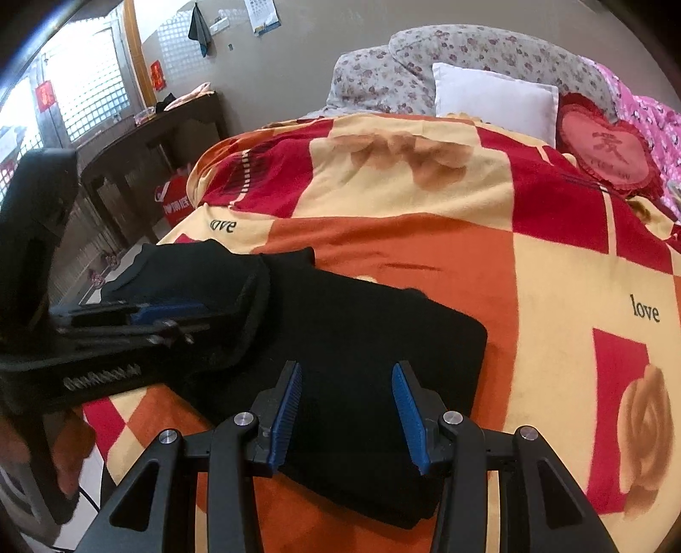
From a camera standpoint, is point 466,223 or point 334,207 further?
point 334,207

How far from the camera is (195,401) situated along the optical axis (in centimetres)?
14.9

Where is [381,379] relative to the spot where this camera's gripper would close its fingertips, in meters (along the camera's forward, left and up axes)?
(0.011, -0.021, -0.006)

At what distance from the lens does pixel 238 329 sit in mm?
165

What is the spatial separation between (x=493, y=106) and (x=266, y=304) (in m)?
0.77

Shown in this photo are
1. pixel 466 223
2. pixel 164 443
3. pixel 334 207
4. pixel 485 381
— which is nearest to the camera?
pixel 164 443

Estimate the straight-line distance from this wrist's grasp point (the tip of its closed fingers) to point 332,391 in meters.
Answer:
0.02

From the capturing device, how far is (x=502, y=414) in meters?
0.13

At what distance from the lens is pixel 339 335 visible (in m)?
0.16

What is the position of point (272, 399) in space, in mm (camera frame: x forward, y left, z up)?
(89, 25, -36)

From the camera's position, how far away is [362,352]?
15.1 cm

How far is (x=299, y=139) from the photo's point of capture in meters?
0.36

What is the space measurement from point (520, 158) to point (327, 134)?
11.76 inches

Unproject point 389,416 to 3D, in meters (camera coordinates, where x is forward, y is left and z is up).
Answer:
(0.127, -0.025, -0.060)

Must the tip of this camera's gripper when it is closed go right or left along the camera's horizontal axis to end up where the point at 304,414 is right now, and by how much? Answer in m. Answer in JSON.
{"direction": "left", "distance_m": 0.022}

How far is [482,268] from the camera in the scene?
20.7 centimetres

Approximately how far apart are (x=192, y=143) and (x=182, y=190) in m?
0.55

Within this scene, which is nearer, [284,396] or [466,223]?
[284,396]

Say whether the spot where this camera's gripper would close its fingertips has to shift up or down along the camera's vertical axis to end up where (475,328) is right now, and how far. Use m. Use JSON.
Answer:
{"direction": "up", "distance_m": 0.020}

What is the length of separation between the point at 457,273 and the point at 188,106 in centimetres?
174.0

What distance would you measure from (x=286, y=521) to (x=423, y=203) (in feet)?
0.98

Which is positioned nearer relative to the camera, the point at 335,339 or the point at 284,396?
the point at 284,396

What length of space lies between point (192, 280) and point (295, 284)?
0.11m

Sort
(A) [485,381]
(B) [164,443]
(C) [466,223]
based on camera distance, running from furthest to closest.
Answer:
(C) [466,223] > (A) [485,381] > (B) [164,443]

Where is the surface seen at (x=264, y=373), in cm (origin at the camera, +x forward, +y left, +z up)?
(15.1, 4.7, -4.4)

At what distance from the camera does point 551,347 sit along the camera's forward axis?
0.15 metres

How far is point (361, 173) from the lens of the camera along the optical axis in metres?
0.29
